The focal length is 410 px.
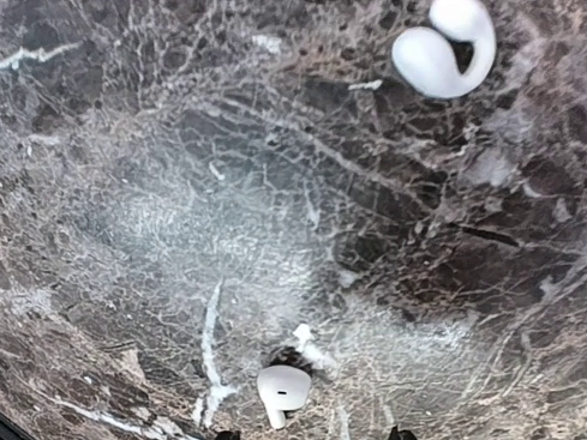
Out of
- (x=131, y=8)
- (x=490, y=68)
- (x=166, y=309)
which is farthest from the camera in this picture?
(x=166, y=309)

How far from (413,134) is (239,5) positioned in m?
0.060

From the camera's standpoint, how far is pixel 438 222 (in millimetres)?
108

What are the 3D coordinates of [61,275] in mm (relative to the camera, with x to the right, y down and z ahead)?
(-97, 22, 153)

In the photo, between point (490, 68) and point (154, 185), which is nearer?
point (490, 68)

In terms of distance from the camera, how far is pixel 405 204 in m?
0.109

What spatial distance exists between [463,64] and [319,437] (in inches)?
5.31

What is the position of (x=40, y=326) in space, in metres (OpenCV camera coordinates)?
(-0.122, 0.049, 0.168)

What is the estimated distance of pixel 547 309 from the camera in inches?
4.14

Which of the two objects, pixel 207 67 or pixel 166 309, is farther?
pixel 166 309

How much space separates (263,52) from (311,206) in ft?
0.149

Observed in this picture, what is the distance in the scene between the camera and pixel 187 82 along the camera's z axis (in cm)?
11.5

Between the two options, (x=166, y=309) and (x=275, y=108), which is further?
(x=166, y=309)

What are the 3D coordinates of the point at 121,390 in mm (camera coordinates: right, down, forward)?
(-78, 75, 163)

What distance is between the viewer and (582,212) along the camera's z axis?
0.095m

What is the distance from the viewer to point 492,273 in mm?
107

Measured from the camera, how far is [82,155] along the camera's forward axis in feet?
0.435

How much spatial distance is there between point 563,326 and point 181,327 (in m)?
0.130

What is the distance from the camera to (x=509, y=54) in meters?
0.090

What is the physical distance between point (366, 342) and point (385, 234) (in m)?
0.036

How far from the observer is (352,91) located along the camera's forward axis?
104 mm

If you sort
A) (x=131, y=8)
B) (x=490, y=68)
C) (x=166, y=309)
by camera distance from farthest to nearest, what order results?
(x=166, y=309) > (x=131, y=8) > (x=490, y=68)

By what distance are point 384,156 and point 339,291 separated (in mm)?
43
